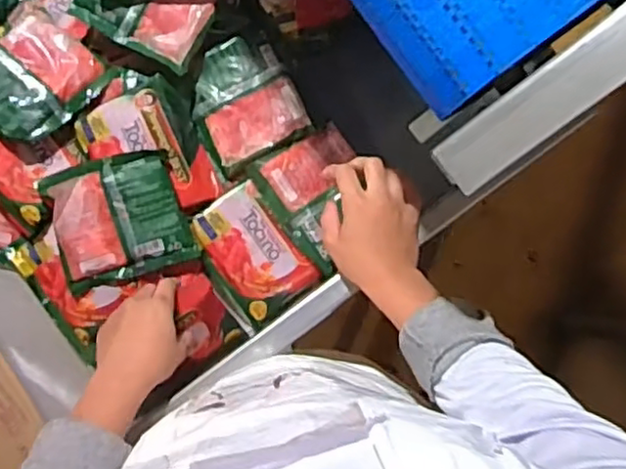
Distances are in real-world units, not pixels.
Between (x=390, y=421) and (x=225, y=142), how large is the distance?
0.52 meters

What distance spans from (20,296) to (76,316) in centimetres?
15.0

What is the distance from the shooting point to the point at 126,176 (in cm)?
72.3

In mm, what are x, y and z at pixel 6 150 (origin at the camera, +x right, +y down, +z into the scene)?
(-337, -92, 718)

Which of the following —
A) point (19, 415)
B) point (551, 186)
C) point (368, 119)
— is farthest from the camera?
point (551, 186)

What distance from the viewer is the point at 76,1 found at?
74.8cm

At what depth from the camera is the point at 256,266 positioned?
75.5 cm

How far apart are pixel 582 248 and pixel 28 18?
1358mm

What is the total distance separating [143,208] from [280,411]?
431 millimetres

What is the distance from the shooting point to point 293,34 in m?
0.80

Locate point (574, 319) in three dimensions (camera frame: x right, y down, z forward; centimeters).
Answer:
(63.3, 20.6, 166.6)

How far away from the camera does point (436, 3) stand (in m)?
0.49

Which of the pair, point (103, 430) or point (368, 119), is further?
point (368, 119)

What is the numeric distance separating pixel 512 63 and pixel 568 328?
4.348 feet

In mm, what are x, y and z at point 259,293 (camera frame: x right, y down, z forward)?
(-61, 67, 760)

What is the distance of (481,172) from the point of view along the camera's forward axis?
464 mm

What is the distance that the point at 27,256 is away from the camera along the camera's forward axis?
0.75m

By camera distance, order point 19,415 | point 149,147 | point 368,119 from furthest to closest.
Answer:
1. point 368,119
2. point 149,147
3. point 19,415

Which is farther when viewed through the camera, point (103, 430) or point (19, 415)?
point (19, 415)

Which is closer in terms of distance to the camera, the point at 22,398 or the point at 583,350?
the point at 22,398

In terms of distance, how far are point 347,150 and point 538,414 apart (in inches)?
15.63

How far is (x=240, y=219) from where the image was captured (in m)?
0.75

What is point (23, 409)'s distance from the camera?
693mm
